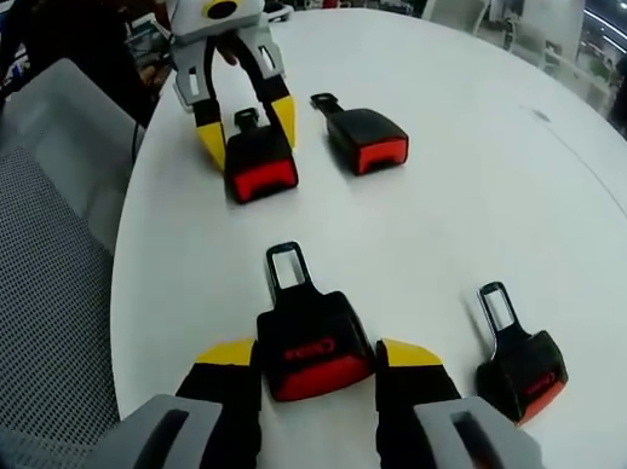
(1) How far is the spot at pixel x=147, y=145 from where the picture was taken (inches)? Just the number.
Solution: 11.5
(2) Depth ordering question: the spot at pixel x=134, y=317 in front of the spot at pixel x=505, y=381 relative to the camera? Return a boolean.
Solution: False
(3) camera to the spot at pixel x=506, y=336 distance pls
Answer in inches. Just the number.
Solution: 4.0
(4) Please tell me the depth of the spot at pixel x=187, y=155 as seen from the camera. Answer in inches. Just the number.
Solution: 10.0
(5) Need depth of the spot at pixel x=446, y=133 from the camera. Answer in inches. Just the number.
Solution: 9.2
